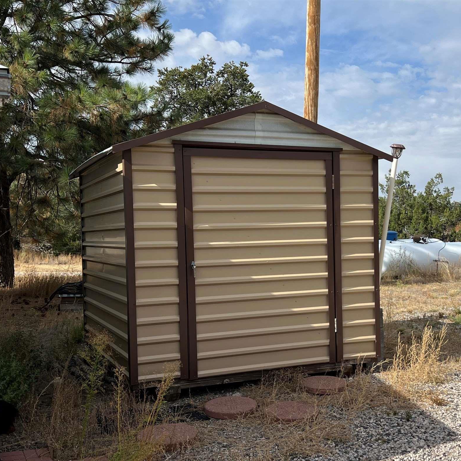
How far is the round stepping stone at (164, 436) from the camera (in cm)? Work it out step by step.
Opposite edges: (138, 436), (197, 436)
Actual size ≈ 38.6 cm
Size in pixels = 197 − 138 = 59 px
Focal length ≈ 570 px
Depth = focal length × actual size / size in pixels = 570 × 38.6 / 59 = 372.9 cm
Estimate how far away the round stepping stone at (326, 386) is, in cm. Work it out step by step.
Opposite edges: (300, 384), (346, 384)
Actual size ≈ 39.6 cm
Size in pixels = 346 − 300 = 46 px
Depth = focal length × actual size / size in pixels = 570 × 39.6 / 46 = 490.7 cm
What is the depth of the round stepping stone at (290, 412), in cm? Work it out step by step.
Opposite edges: (264, 411), (317, 411)
Actual size ≈ 39.6 cm
Size in pixels = 317 − 264 = 53 px
Depth = focal length × actual size / size in pixels = 570 × 39.6 / 53 = 425.9 cm
